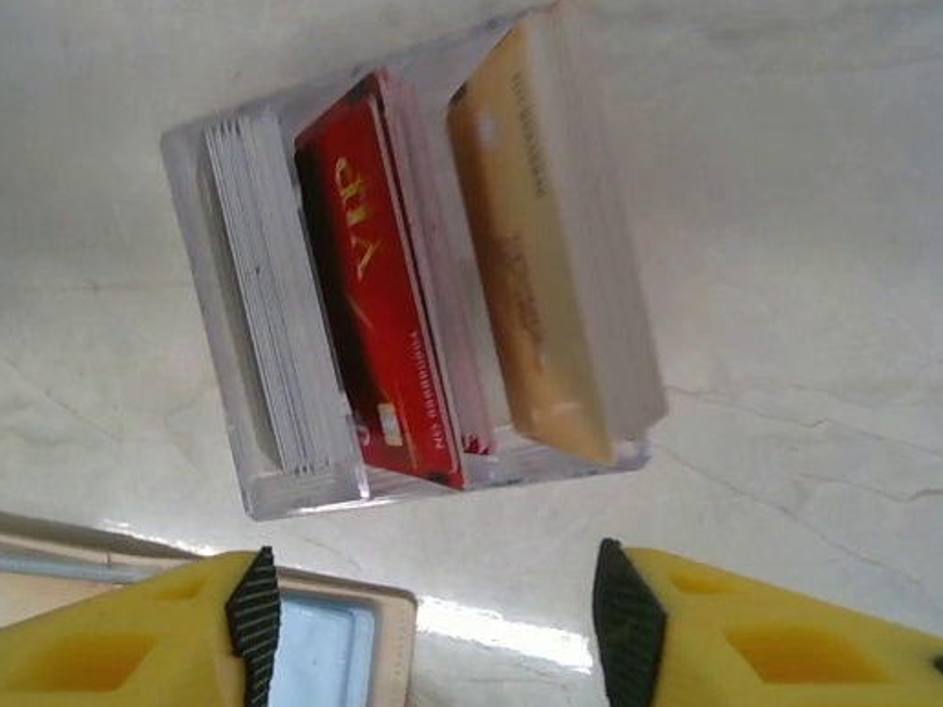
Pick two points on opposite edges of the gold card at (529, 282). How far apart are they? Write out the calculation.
Actual size ~ 8.5 cm
Edges: (488, 57), (560, 448)
Size in the image = sqrt((560 - 488)**2 + (448 - 57)**2) = 398 px
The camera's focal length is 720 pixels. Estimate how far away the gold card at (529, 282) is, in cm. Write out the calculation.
Depth = focal length * actual size / size in the image = 720 * 8.5 / 398 = 15.4 cm
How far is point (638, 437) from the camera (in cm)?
13.9
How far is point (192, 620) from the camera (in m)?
0.071
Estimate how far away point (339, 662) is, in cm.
22.7
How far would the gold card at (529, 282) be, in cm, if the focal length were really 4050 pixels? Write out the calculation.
Depth = focal length * actual size / size in the image = 4050 * 8.5 / 398 = 86.5 cm
